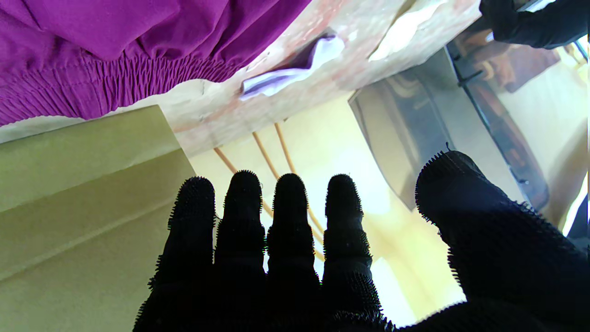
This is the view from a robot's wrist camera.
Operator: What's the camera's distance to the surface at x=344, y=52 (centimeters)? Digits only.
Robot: 43.9
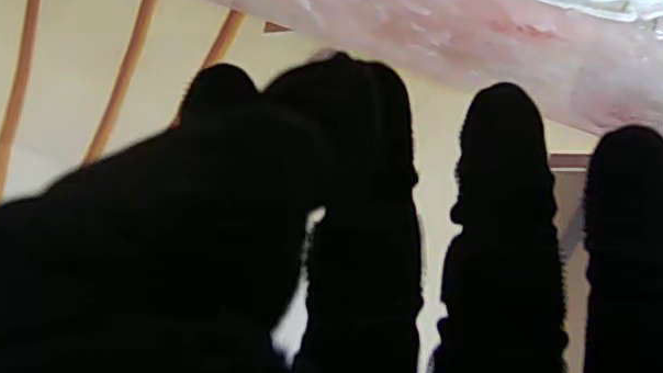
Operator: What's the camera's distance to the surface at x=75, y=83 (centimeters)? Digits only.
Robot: 43.6
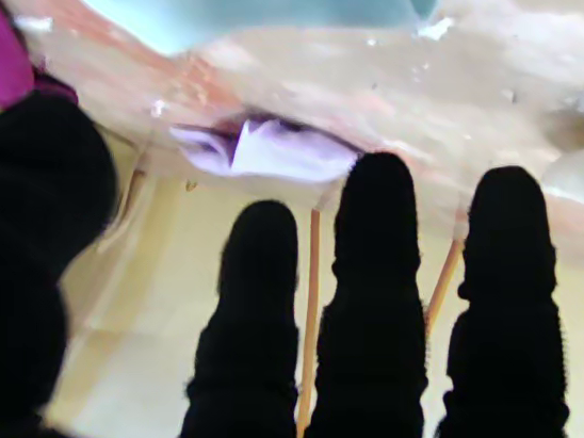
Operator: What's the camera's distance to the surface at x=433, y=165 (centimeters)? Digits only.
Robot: 30.9
